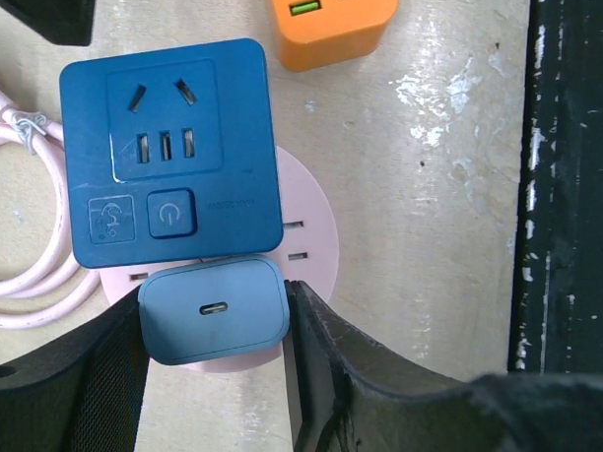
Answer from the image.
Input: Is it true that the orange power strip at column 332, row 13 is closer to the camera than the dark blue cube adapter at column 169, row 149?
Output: no
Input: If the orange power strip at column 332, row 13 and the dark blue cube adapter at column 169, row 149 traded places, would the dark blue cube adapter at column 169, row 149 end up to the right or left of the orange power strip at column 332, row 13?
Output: right
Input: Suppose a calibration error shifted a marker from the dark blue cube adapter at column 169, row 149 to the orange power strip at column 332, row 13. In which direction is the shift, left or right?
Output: right
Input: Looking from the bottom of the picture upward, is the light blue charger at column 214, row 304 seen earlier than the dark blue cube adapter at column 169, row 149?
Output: yes
